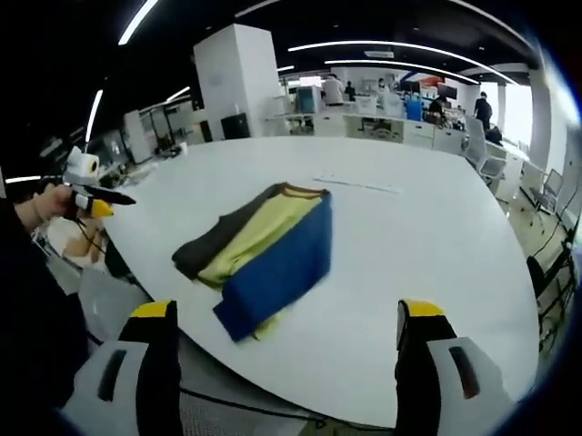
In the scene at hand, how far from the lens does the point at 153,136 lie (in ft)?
15.04

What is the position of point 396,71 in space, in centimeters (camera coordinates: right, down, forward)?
(341.6, -463.1, 395.7)

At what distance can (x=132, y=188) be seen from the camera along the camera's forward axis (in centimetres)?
101.6

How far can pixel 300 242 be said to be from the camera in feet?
1.25

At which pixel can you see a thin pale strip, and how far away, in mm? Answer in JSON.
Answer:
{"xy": [357, 184], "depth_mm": 577}

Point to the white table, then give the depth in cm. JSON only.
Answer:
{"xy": [427, 236], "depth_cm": 35.5}

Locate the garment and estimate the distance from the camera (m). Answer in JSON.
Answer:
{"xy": [264, 254], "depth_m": 0.354}

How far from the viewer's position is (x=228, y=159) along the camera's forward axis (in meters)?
1.00

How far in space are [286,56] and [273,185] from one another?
240.77 inches

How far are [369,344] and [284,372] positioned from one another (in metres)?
0.13

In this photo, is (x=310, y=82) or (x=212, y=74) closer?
(x=212, y=74)

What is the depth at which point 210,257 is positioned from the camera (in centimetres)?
38.4

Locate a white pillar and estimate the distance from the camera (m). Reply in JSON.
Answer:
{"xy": [238, 77], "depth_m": 2.304}

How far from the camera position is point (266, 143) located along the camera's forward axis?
44.99 inches

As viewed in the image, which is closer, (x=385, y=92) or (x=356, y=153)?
(x=356, y=153)

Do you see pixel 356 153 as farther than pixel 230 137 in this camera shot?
No

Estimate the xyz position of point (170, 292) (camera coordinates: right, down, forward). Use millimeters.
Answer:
(-246, 156, 329)

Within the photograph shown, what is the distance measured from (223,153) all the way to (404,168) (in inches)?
39.91

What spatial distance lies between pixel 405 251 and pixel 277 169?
0.57m

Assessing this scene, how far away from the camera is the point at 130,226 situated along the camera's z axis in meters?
0.58

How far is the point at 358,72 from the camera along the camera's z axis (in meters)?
4.66
